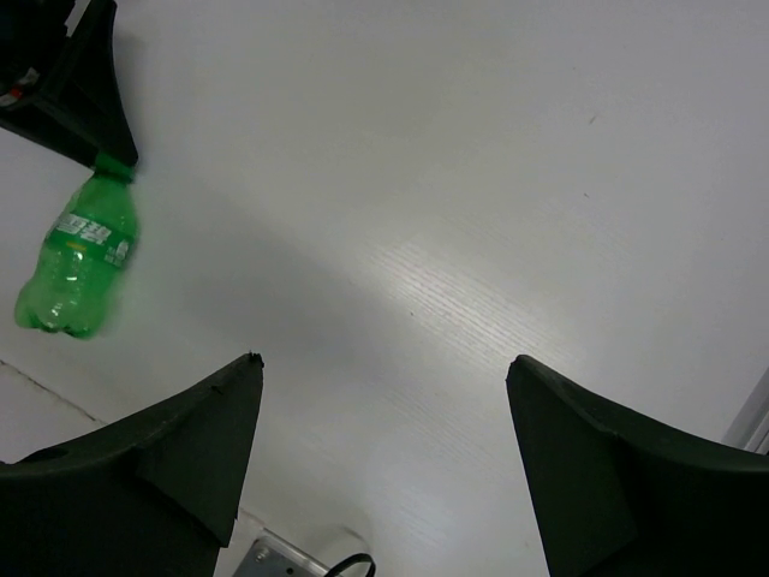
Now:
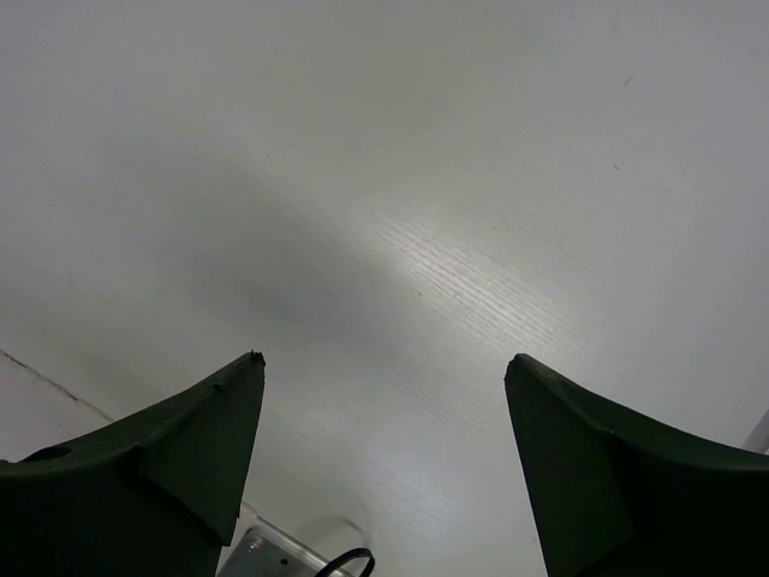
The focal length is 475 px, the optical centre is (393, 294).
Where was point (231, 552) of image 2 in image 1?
[239, 561]
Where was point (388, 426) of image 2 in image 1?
[385, 438]
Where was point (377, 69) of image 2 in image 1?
[368, 111]
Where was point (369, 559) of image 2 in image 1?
[370, 565]
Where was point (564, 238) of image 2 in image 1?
[542, 260]
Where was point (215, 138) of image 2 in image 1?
[222, 177]
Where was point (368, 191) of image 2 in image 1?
[361, 221]
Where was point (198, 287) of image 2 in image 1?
[207, 313]
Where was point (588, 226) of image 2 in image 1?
[564, 248]
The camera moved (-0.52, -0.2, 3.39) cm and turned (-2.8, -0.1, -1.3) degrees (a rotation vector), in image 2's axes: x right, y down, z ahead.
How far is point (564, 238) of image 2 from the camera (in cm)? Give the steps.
In image 1: (542, 260)
Lens distortion: small
With the camera's turn undone = (542, 260) rotated by (2.8, 0.1, 1.3) degrees = (545, 240)
Parallax in x = 545 - 564 = -19 px
Pixels from centre = 545 - 393 = 152 px
Depth = (focal length * move right - pixels from centre * move ahead) / parallax = (475 * (-0.52) - 152 * 3.39) / (-19) = (-247 - 515.28) / (-19) = -762.28 / (-19) = 40.1 cm
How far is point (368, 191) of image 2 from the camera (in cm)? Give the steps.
In image 1: (361, 221)
Lens distortion: small
With the camera's turn undone = (361, 221) rotated by (2.8, 0.1, 1.3) degrees = (363, 196)
Parallax in x = 363 - 368 = -5 px, too small to triangulate
Estimated depth ~ 38.8 cm
